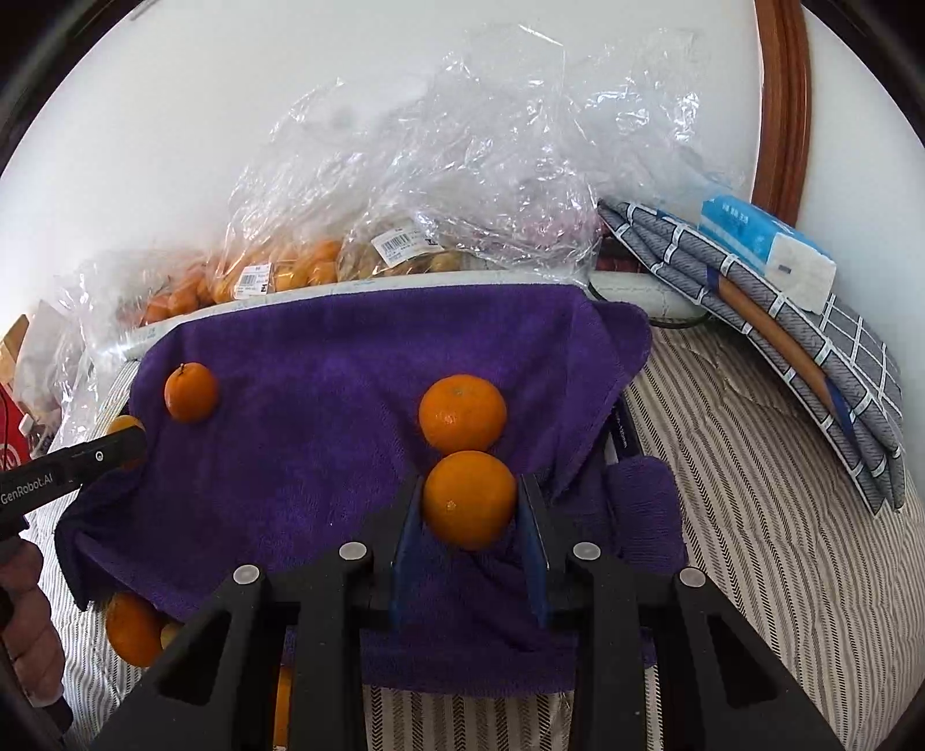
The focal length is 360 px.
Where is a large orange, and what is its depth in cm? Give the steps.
Position in the image: (461, 413)
Endpoints: (418, 417), (506, 409)
Span in pixels = √((506 − 418)² + (417 − 409)²) = 88 px
Real span ≈ 4.0 cm
Distance = focal length × real span ÷ span in pixels = 360 × 4.0 ÷ 88 = 16.4 cm
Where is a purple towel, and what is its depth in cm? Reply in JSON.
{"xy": [313, 439], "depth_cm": 17.9}
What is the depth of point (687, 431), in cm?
17.4
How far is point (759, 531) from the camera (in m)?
0.125
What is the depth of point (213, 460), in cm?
17.3
